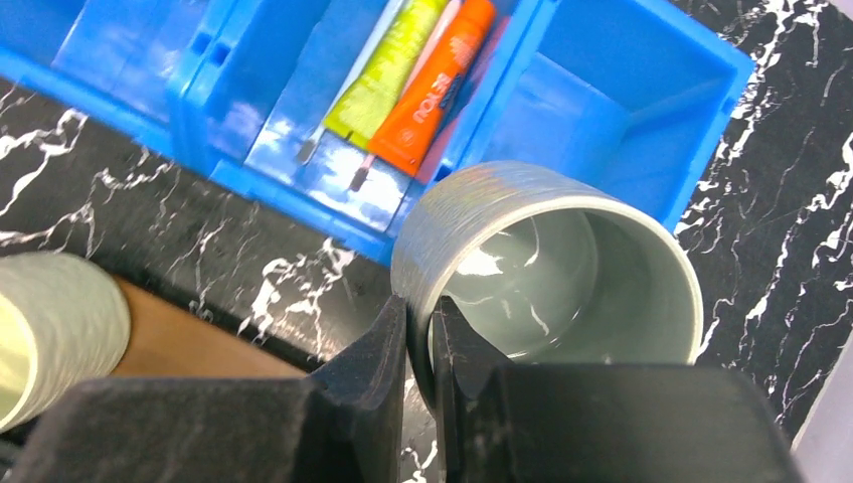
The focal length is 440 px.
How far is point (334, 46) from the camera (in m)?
0.354
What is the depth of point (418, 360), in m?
0.129
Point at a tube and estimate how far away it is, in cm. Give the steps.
Location: (356, 116)
Opposite edges: (373, 54), (406, 77)
Size in the image = √((406 − 373)² + (77 − 54)²) = 40 px
True size ≈ 3.1 cm
Distance = focal length × true size / size in the image = 440 × 3.1 / 40 = 34.1 cm
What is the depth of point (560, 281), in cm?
20.6
